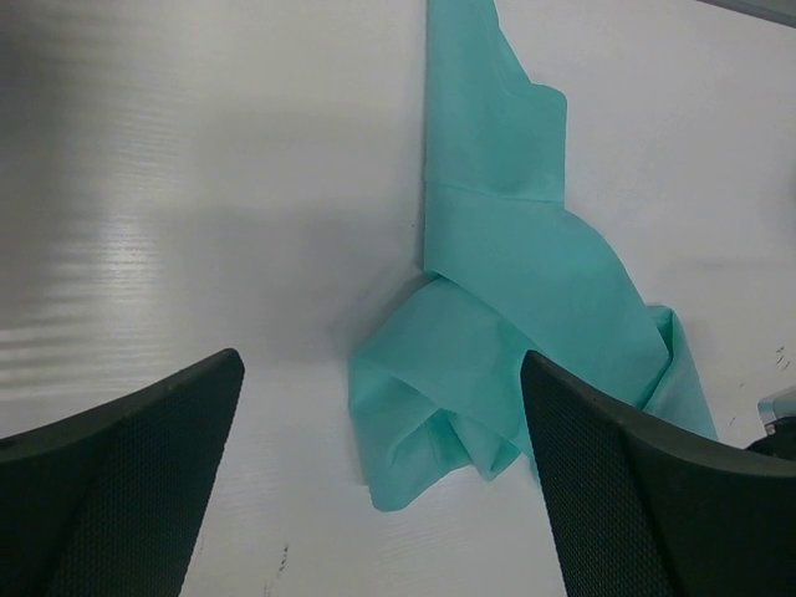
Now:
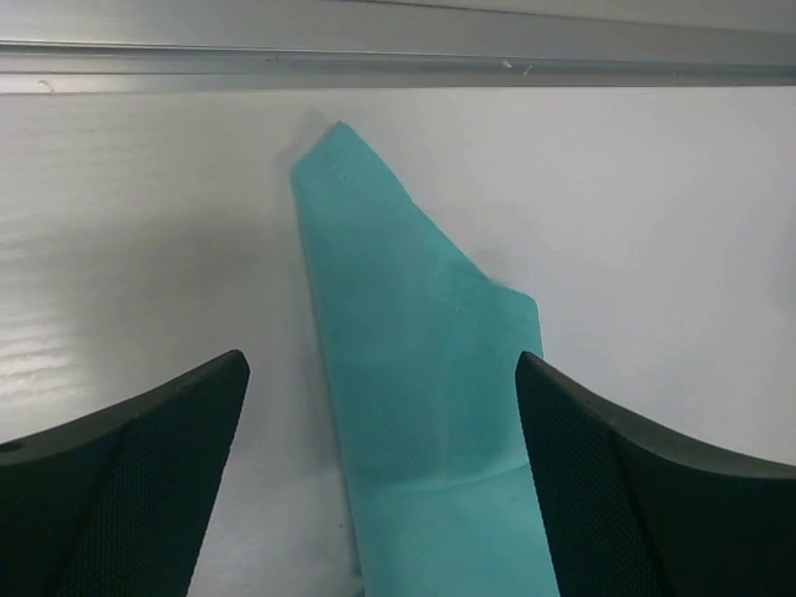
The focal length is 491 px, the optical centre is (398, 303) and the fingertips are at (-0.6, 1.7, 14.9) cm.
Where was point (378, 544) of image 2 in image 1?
[441, 225]
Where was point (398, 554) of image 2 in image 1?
[453, 232]
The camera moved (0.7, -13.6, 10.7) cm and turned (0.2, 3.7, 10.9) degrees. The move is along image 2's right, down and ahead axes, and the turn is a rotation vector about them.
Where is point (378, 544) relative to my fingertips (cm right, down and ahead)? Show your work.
Match in image 1: (441, 225)
Lens distortion: small
With the camera's turn undone = (441, 225) rotated by (-0.2, -3.7, -10.9) degrees = (394, 223)
Disparity in y = 223 - 544 = -321 px
Pixels from centre = 223 - 303 = -80 px
Depth = (focal length * move down - pixels from centre * move ahead) / disparity = (491 * (-13.6) - (-80) * 10.7) / (-321) = (-6677.6 - (-856)) / (-321) = -5821.6 / (-321) = 18.1 cm
Right of the camera = (x - centre x) * depth / focal length = (378 - 398) * 18.1 / 491 = -0.7 cm
Down from the camera = (y - centre y) * depth / focal length = (544 - 303) * 18.1 / 491 = 8.9 cm
Offset = (right, down, depth) - fingertips = (-0.7, 8.9, 18.1) - (-0.6, 1.7, 14.9) = (-0.1, 7.2, 3.2) cm
If I closed now, would that point be between the fingertips? no
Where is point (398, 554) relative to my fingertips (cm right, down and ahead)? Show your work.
Match in image 1: (453, 232)
Lens distortion: small
With the camera's turn undone = (453, 232) rotated by (-0.2, -3.7, -10.9) degrees = (407, 228)
Disparity in y = 228 - 554 = -326 px
Pixels from centre = 228 - 303 = -75 px
Depth = (focal length * move down - pixels from centre * move ahead) / disparity = (491 * (-13.6) - (-75) * 10.7) / (-326) = (-6677.6 - (-802.5)) / (-326) = -5875.1 / (-326) = 18.0 cm
Right of the camera = (x - centre x) * depth / focal length = (398 - 398) * 18.0 / 491 = 0.0 cm
Down from the camera = (y - centre y) * depth / focal length = (554 - 303) * 18.0 / 491 = 9.2 cm
Offset = (right, down, depth) - fingertips = (0.0, 9.2, 18.0) - (-0.6, 1.7, 14.9) = (0.6, 7.5, 3.1) cm
If I closed now, would that point be between the fingertips? no
